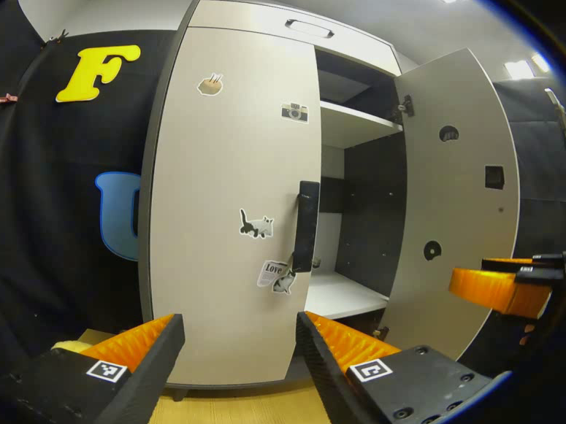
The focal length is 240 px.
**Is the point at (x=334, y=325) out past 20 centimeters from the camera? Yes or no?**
no

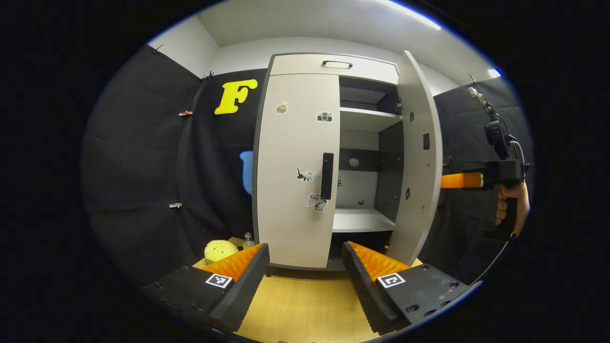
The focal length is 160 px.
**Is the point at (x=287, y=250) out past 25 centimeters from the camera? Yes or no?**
yes

